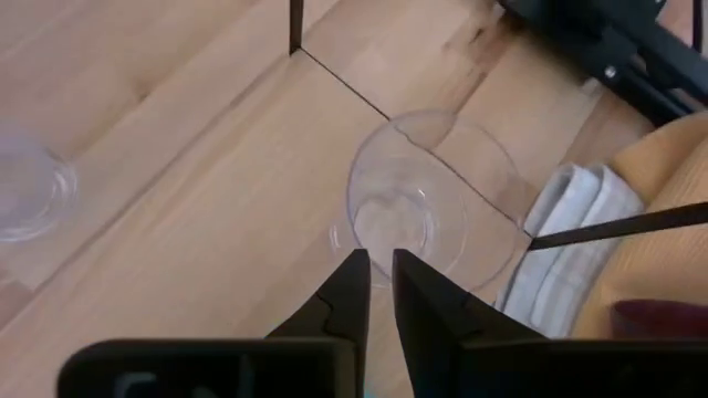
Depth-wise, along the approach, the yellow cloth at <657, 264> lies in front of the fingers by 0.108 metres.
From the hand's current position, the white cloth at <579, 264> is to the right.
To line the gripper up with the yellow cloth at <657, 264>, it should move 0.189 metres to the right and 0.065 metres down.
Measured along the approach axis, the fingertips are short of the white cloth at <579, 264> by 0.129 metres.
